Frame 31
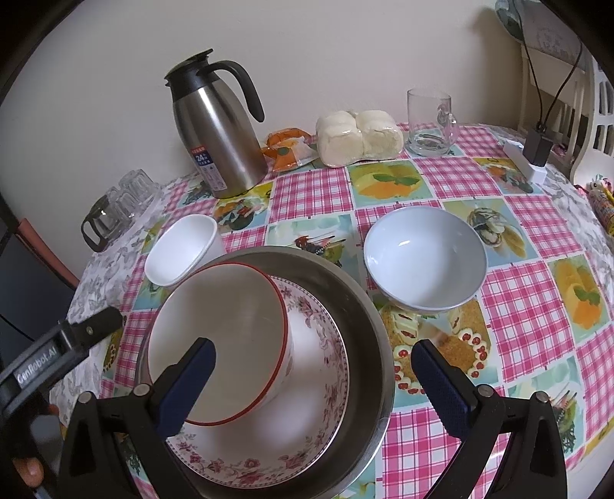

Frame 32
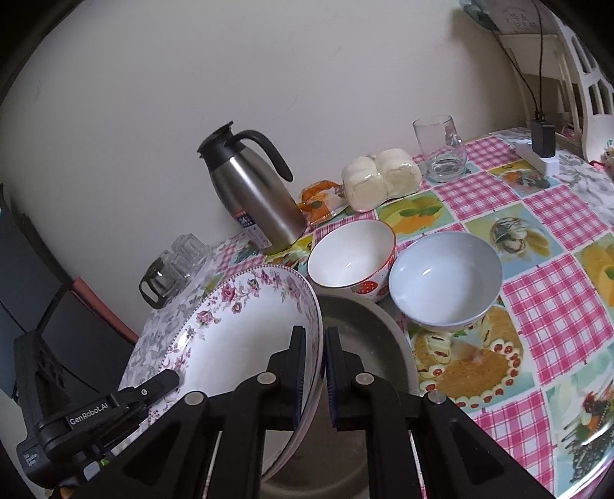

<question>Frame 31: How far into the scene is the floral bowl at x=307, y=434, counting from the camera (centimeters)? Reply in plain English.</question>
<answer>About 14.0 cm from the camera.</answer>
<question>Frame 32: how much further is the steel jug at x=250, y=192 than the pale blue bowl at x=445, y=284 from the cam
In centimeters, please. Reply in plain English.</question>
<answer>Just about 18.7 cm.</answer>
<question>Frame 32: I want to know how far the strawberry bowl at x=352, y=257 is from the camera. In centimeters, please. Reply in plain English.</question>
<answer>About 32.6 cm from the camera.</answer>
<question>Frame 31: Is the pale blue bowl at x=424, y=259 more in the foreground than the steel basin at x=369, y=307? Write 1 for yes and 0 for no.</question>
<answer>0</answer>
